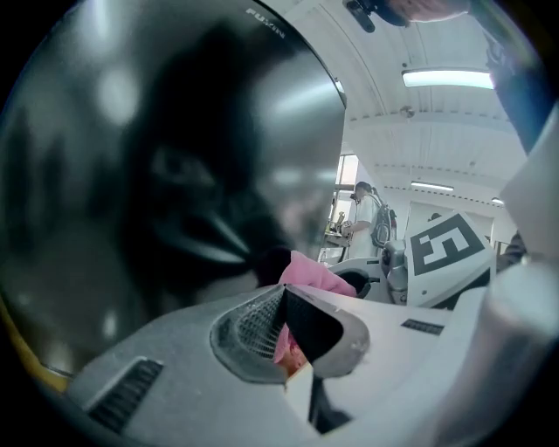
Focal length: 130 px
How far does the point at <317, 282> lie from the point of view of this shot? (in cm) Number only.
13.6
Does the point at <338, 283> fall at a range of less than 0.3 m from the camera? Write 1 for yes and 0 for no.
1
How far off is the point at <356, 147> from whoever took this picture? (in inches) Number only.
95.5
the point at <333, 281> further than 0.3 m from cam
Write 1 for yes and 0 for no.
0
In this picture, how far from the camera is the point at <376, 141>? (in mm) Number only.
2241
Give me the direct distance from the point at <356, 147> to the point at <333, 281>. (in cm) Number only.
320.4
